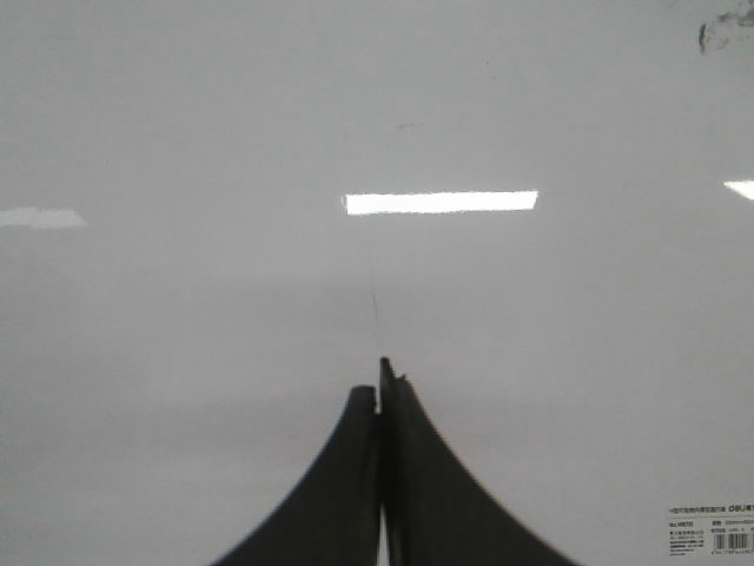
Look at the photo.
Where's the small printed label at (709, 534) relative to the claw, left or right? right
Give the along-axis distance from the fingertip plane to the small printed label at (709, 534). 15.7 cm
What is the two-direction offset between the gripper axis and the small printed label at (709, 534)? right by 18.4 cm, down by 18.2 cm
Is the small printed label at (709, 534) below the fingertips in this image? yes
